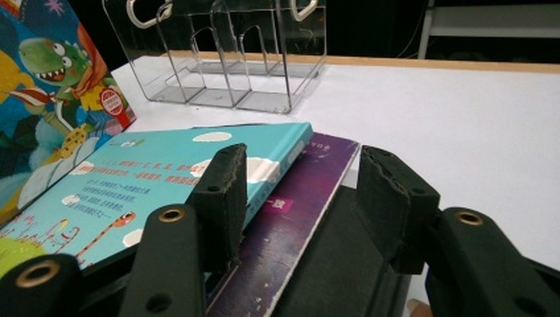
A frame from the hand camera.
**Question:** Which sits further from the lens, the teal book at 164,178 or the point at 131,75?
**Answer:** the point at 131,75

**Question:** In the actual world, the point at 362,114 is how far from the purple book at 297,192? Roughly is fine.
**Answer:** approximately 18 cm

**Question:** Tell me the distance from the viewpoint to the purple book at 297,192. Roughly is fine.
**Answer:** approximately 18 cm

**Question:** Depth estimate for the point at 362,114, please. Roughly is fine.
**Answer:** approximately 32 cm

**Question:** how far away is the point at 229,215 from the camera in this shot
Roughly is fine.
**Answer:** approximately 7 cm

**Question:** Which is at less depth: the point at 543,159 or the point at 157,95?
**Answer:** the point at 543,159

